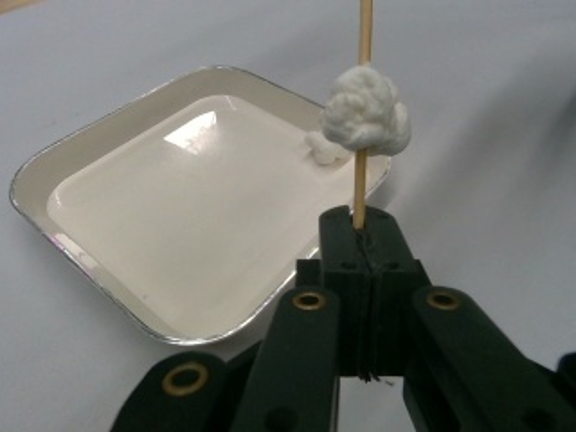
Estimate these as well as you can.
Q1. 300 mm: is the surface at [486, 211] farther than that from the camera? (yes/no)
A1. no

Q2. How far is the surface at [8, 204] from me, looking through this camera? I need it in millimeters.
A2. The surface at [8, 204] sits about 214 mm away.

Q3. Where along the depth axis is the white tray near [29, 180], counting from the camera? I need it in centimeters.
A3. Estimated at 20.3 cm.

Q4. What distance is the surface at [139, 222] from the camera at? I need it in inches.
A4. 7.9 in from the camera.

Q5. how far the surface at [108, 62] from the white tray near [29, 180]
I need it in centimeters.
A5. Best guess: 14.1 cm.

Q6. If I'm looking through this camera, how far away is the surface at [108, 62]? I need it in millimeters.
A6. 304 mm, roughly.

